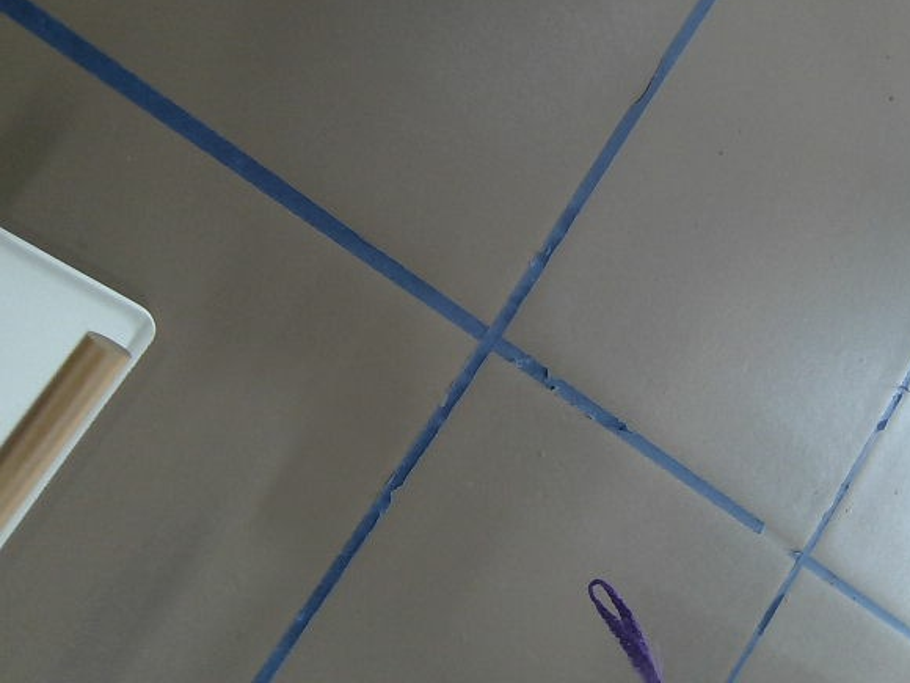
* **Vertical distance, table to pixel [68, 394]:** 10.3 cm
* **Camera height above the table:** 35.1 cm
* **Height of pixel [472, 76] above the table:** 0.0 cm
